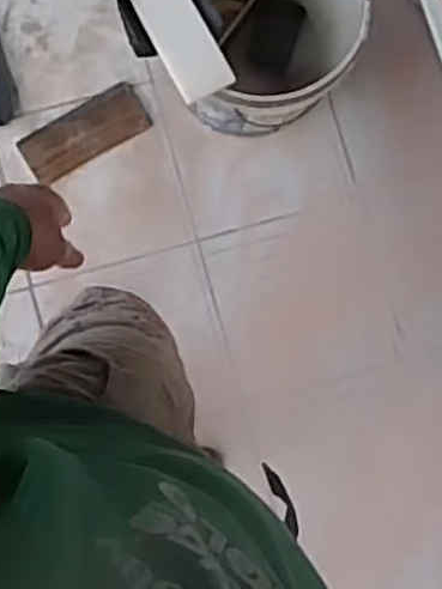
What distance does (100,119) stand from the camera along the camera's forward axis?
1.55 metres

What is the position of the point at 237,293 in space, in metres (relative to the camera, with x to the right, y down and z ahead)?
(0.031, -0.002, 1.558)

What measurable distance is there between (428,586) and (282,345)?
50.6 cm

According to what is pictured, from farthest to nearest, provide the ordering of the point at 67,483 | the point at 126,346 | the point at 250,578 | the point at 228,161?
the point at 228,161 > the point at 126,346 > the point at 250,578 > the point at 67,483

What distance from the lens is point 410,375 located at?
61.67 inches

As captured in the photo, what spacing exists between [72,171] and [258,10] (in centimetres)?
44.5

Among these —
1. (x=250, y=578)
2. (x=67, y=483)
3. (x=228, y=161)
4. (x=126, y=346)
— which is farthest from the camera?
(x=228, y=161)

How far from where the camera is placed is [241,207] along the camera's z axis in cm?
154.0

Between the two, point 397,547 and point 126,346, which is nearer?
point 126,346

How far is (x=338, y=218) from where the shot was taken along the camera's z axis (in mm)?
1549

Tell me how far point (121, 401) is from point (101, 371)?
33 mm

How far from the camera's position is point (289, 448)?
1572 millimetres

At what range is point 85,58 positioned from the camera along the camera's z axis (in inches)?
61.07

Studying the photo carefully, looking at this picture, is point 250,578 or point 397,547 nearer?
point 250,578

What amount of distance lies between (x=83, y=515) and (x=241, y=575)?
0.294 ft

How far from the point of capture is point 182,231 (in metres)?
1.55

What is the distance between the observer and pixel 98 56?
1552mm

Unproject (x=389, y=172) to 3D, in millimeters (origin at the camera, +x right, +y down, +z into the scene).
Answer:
(308, -223, 1529)

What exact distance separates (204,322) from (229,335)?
5.3 centimetres

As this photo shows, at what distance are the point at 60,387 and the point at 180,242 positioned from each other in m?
0.93

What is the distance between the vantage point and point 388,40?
1.45 metres

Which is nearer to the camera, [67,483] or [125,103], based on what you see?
[67,483]

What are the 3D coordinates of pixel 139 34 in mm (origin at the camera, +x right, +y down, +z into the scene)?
(-117, -375, 1190)
